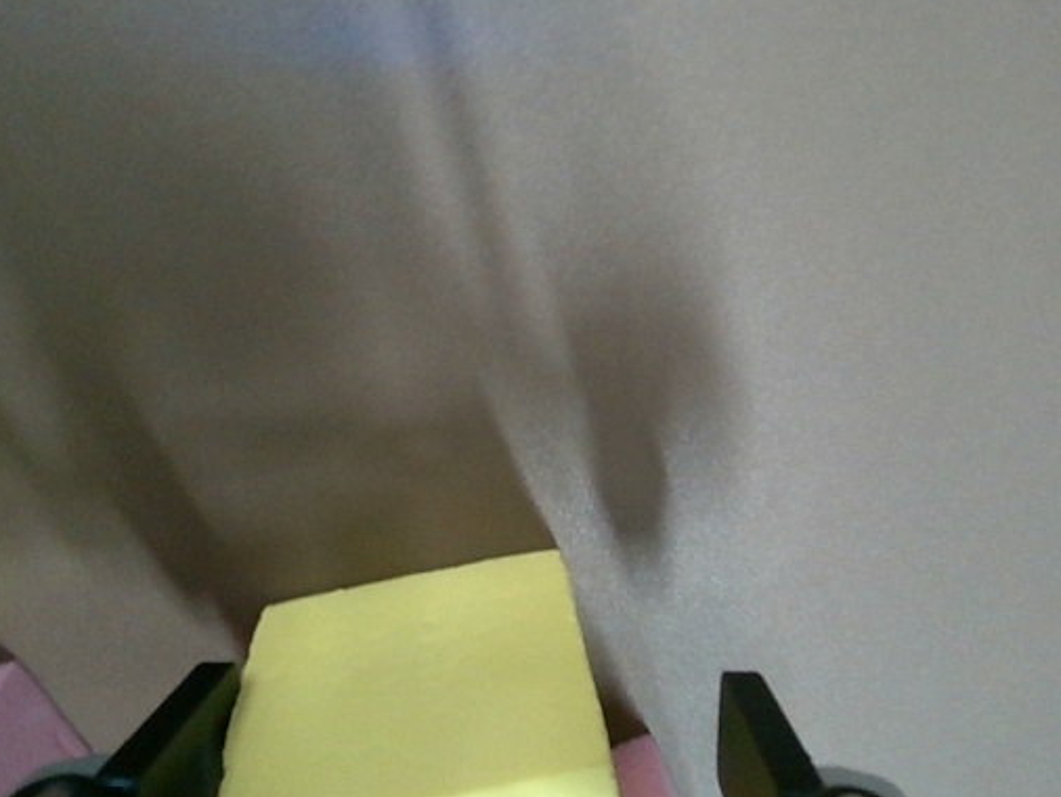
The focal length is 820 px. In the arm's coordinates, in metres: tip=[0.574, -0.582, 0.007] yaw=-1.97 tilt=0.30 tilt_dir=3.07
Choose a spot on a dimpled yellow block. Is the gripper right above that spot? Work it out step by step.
Dimpled yellow block: at (416, 754)
Spot straight below the gripper: (479, 666)
Offset right in the picture ≈ -0.011 m
Offset up in the picture ≈ 0.023 m (as if seen from straight overhead; perspective puts the point's pixel below the landing spot)
Picture right, in the arm's axes = (cos(yaw), sin(yaw)) = (cos(-1.97), sin(-1.97)) = (-0.389, -0.921)
Picture up, in the arm's axes = (-sin(yaw), cos(yaw)) = (0.921, -0.389)
Move = offset right × picture right + offset up × picture up = -0.011 × (-0.389, -0.921) + 0.023 × (0.921, -0.389) = (0.025, 0.001) m
Target = tip + move = (0.574, -0.582) + (0.025, 0.001) = (0.599, -0.581) m
Length of the move = √(0.025² + 0.001²) = 0.025 m
Lined up (within 0.02 m)? 0.025 ≥ 0.02, so no
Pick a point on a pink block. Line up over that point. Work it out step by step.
Pink block: at (7, 730)
Spot straight below the gripper: (479, 666)
Offset right in the picture ≈ -0.093 m
Offset up in the picture ≈ 0.002 m
Picture right, in the arm's axes = (cos(yaw), sin(yaw)) = (cos(-1.97), sin(-1.97)) = (-0.389, -0.921)
Picture up, in the arm's axes = (-sin(yaw), cos(yaw)) = (0.921, -0.389)
Move = offset right × picture right + offset up × picture up = -0.093 × (-0.389, -0.921) + 0.002 × (0.921, -0.389) = (0.038, 0.085) m
Target = tip + move = (0.574, -0.582) + (0.038, 0.085) = (0.612, -0.497) m
Length of the move = √(0.038² + 0.085²) = 0.093 m
Lined up already (within 0.02 m)? 0.093 ≥ 0.02, so no
